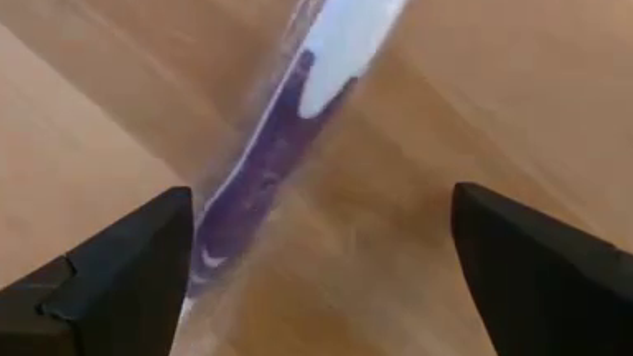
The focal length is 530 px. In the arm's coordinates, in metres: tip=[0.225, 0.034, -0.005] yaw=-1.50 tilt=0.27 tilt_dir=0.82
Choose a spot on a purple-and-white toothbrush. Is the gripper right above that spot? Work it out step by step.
Purple-and-white toothbrush: pixel (320, 63)
Where the gripper would land: (335, 191)
Gap right in the image ≈ -0.003 m
Gap up in the image ≈ 0.027 m
Image right, in the arm's axes = (cos(yaw), sin(yaw)) = (cos(-1.50), sin(-1.50)) = (0.071, -0.997)
Image up, in the arm's axes = (-sin(yaw), cos(yaw)) = (0.997, 0.071)
Move = gap right · image right + gap up · image up = -0.003 · (0.071, -0.997) + 0.027 · (0.997, 0.071) = (0.027, 0.005) m
Target = tip + move = (0.225, 0.034) + (0.027, 0.005) = (0.252, 0.039) m
Length of the move = √(0.027² + 0.005²) = 0.027 m
Lined up (within 0.02 m)? 0.027 ≥ 0.02, so no
